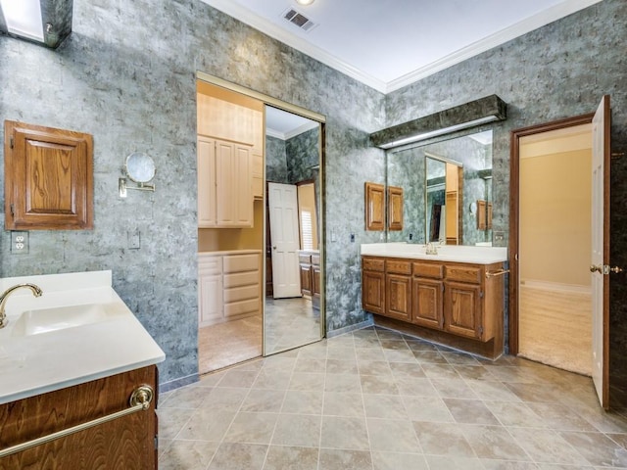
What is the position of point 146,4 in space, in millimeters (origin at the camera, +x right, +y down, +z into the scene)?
(-1231, -1700, 2225)

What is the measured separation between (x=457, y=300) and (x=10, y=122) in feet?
11.9

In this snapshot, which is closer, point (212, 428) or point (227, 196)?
point (212, 428)

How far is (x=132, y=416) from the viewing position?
2.95 ft

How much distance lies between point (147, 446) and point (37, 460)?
0.26 m

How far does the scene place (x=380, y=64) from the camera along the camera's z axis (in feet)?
11.8

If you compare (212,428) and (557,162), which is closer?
(212,428)

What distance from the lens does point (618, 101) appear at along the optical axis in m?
2.39

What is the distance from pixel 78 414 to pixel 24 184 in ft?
5.31

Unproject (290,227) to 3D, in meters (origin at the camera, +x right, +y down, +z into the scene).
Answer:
(-0.27, -0.09, 3.52)

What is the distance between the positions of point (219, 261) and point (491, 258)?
10.5 feet

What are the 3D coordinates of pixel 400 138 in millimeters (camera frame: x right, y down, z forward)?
(1050, -1169, 3658)

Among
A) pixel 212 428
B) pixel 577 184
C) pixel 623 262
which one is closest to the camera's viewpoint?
pixel 212 428

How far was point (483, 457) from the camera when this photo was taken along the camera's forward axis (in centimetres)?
163

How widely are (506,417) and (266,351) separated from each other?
202cm

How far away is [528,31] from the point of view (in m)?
2.86

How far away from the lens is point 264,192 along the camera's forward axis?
119 inches

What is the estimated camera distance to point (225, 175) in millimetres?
4098

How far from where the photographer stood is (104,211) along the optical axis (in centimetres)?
207

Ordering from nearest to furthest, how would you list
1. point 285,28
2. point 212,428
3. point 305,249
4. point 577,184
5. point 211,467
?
point 211,467 → point 212,428 → point 285,28 → point 305,249 → point 577,184

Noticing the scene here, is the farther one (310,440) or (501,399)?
(501,399)

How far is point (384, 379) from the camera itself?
250cm

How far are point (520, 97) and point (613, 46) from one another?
0.67m
